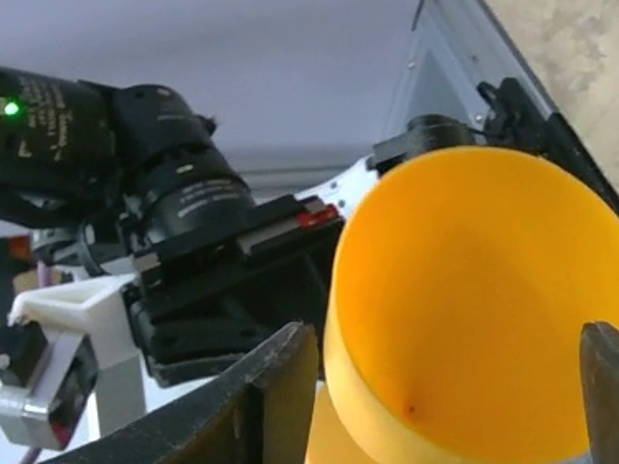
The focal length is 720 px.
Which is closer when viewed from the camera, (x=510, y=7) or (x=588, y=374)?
(x=588, y=374)

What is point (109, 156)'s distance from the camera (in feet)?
1.190

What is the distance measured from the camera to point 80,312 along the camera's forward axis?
1.041 feet

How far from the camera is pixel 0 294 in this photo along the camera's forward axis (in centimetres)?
123.9

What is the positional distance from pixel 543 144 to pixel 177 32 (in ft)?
1.248

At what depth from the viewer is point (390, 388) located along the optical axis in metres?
0.170

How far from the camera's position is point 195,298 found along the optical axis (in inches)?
12.35

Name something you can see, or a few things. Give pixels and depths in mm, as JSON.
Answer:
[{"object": "yellow bowl", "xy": [486, 294], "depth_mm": 177}]

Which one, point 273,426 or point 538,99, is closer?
point 273,426

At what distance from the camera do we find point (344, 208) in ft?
1.785

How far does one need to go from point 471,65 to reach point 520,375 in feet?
1.873

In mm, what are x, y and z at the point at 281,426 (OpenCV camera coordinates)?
(-4, 32, 119)

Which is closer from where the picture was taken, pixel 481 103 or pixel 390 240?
pixel 390 240

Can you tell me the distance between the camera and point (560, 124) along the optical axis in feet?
1.853

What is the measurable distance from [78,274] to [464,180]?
0.301 m

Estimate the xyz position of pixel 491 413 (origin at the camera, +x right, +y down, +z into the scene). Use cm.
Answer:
(4.3, 4.3, 16.5)

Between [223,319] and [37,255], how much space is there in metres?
0.153

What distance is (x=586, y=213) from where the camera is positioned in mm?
173
